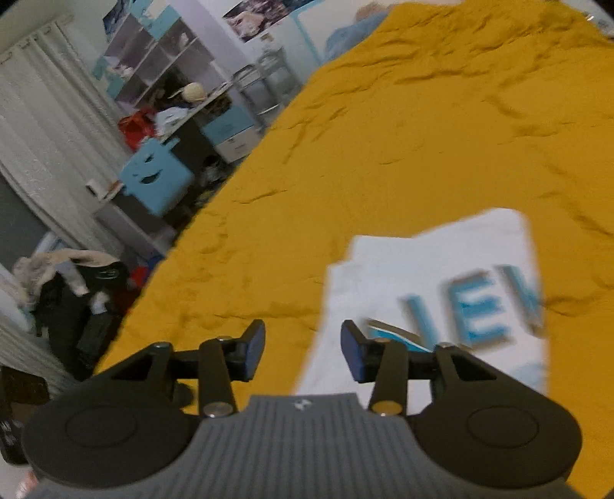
nearer the camera, pixel <361, 280> or the blue chair near <154, 180>	pixel <361, 280>
